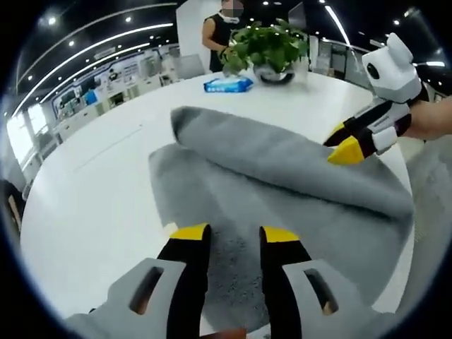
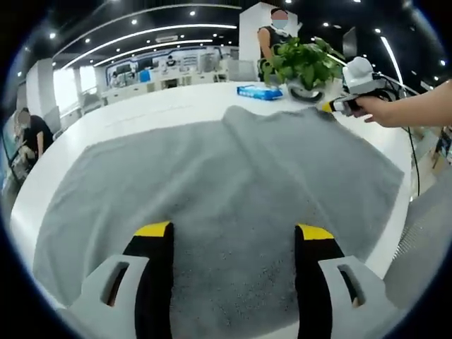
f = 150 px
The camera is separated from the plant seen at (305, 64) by 42.6 cm.
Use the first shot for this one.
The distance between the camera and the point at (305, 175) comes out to 13.8 cm.
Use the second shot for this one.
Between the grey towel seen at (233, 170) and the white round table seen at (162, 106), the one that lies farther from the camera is the white round table.
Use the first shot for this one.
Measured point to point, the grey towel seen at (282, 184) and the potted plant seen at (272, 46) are 53.3 cm apart.
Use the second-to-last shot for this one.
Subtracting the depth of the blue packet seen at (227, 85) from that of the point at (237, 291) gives -38.8 cm.
